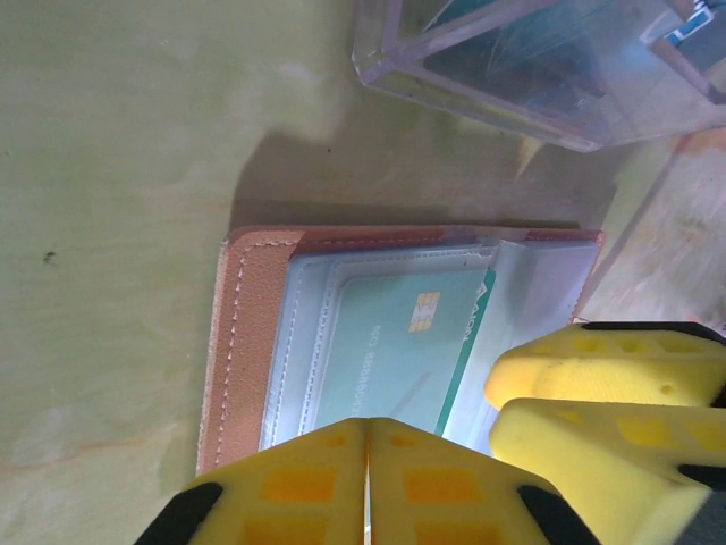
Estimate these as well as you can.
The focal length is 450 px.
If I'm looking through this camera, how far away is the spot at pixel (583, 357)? 12.2 cm
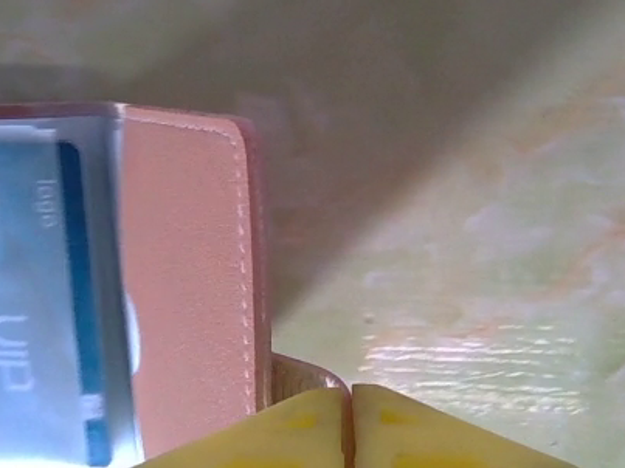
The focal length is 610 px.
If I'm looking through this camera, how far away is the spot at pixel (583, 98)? 12.9 cm
